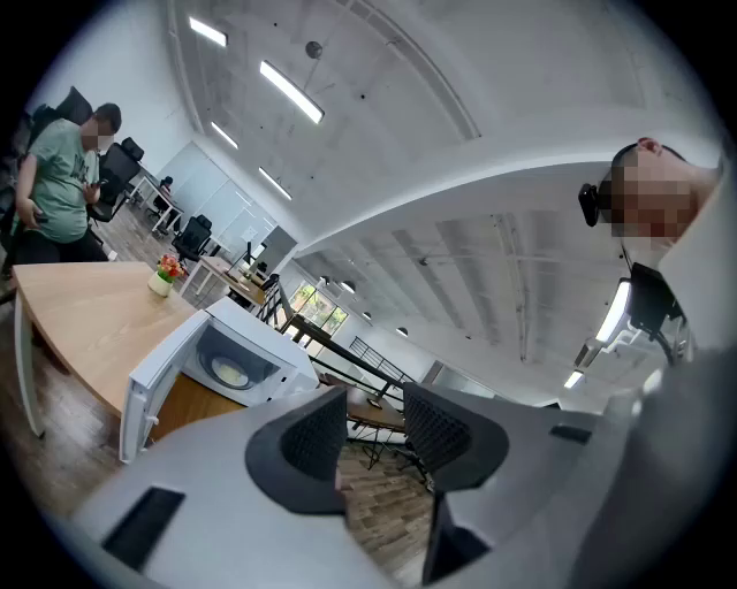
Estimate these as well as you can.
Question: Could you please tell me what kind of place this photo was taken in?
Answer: It appears to be a bright, open office with desks and chairs.

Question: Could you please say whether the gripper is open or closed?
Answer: It is open.

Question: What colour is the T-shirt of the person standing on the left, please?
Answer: Light green

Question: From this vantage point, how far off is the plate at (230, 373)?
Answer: Roughly 0.52 m.

